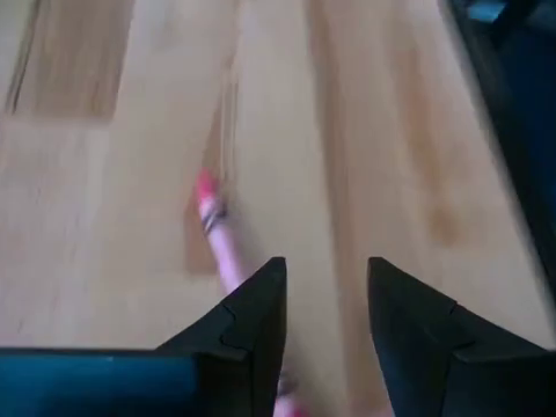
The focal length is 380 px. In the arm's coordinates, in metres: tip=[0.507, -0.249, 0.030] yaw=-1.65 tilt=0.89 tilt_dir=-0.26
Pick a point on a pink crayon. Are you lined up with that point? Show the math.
Pink crayon: at (216, 226)
Where the gripper would land if lowered vertically: (304, 308)
Offset right in the image: about -0.035 m
Offset up in the image: about 0.028 m
Image right, in the arm's axes = (cos(yaw), sin(yaw)) = (cos(-1.65), sin(-1.65)) = (-0.079, -0.997)
Image up, in the arm's axes = (-sin(yaw), cos(yaw)) = (0.997, -0.079)
Move = offset right * image right + offset up * image up = -0.035 * (-0.079, -0.997) + 0.028 * (0.997, -0.079) = (0.031, 0.033) m
New position = tip + move = (0.507, -0.249) + (0.031, 0.033) = (0.538, -0.216) m
Length of the move = sqrt(0.031^2 + 0.033^2) = 0.045 m
Lined up (within 0.02 m)? 0.045 >= 0.02, so no
